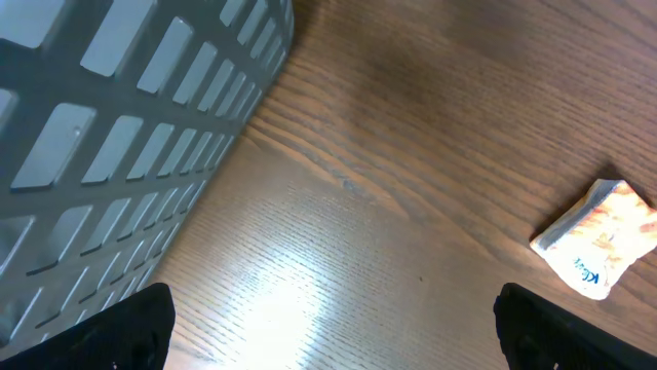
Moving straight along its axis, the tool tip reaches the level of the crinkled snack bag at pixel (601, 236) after 4.8 in.
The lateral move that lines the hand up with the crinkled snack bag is 7.4 in right.
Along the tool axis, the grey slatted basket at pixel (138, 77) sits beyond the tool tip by 1.9 in.
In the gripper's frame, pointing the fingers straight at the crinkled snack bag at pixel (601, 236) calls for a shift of 7.4 in right and 2.4 in down.
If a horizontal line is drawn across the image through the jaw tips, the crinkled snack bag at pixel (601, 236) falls above it.
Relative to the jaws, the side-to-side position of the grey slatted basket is 2.6 in left.
